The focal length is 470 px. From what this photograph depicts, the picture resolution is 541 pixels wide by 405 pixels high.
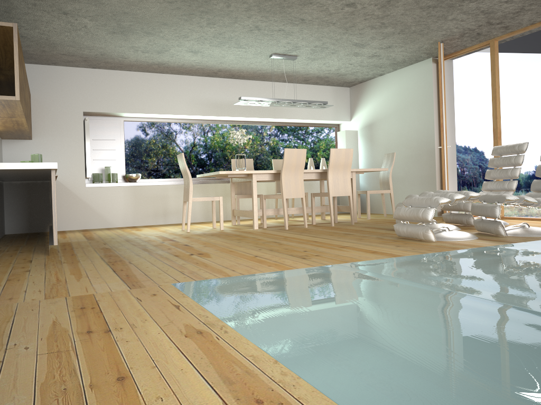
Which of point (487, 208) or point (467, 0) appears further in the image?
point (467, 0)

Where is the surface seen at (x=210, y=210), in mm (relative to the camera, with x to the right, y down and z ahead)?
(-1022, 367, 7910)

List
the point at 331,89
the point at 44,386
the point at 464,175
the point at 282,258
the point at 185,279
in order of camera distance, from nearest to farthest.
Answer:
the point at 44,386 → the point at 185,279 → the point at 282,258 → the point at 331,89 → the point at 464,175

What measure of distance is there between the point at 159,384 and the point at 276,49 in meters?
5.81

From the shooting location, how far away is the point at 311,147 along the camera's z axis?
927 centimetres

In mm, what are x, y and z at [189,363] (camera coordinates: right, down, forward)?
(-243, 526, 1404)

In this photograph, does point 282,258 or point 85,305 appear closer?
point 85,305

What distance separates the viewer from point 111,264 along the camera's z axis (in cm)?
344

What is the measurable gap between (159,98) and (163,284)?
215 inches

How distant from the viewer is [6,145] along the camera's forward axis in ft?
21.8

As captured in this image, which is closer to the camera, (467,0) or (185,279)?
(185,279)

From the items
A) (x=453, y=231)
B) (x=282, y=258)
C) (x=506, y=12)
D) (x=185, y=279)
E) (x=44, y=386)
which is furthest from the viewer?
(x=506, y=12)

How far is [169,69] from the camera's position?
735 centimetres

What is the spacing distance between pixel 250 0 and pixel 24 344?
4.06 metres

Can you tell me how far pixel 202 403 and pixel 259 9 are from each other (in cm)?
460

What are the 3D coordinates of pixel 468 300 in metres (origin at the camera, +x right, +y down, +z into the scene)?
(0.86, 0.49, 2.04)

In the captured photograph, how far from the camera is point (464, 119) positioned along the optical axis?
69.4 feet

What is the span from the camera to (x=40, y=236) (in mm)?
6078

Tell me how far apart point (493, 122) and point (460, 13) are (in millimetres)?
1725

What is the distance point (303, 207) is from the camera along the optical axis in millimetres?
6058

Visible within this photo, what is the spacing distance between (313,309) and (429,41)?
5.43 m

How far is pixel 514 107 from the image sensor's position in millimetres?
6104

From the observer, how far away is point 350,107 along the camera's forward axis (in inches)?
361
